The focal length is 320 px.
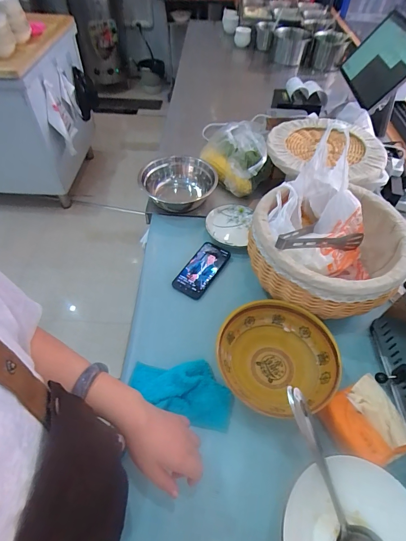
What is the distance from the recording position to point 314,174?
0.685 metres

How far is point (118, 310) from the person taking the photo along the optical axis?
1.643 metres

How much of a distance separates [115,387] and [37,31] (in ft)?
6.671

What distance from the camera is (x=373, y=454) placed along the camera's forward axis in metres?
0.475

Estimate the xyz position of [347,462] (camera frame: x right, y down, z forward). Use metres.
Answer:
(0.207, 0.274, 0.453)

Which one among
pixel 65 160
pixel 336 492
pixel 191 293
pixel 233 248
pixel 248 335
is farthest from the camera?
pixel 65 160

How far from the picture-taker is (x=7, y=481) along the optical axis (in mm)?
201

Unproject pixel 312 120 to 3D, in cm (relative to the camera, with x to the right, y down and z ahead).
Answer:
(33.2, -45.5, 96.1)

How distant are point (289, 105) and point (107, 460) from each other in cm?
119.3

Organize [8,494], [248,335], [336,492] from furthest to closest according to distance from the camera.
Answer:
[248,335] > [336,492] > [8,494]

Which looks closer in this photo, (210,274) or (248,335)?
(248,335)

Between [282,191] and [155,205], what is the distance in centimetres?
37.1

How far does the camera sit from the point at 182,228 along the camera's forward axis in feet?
2.759

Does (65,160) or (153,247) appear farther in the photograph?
(65,160)

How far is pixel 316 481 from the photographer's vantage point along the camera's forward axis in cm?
47.5

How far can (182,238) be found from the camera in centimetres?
81.7

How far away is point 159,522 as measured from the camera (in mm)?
465

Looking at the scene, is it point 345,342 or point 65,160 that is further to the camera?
point 65,160

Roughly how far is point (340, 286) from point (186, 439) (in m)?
0.353

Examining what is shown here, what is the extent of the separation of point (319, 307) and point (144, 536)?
459 mm

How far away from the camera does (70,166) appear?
175.1cm

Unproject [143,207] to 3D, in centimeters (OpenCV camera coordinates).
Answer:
(-40.1, -42.5, 214.1)

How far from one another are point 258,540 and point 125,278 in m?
1.481
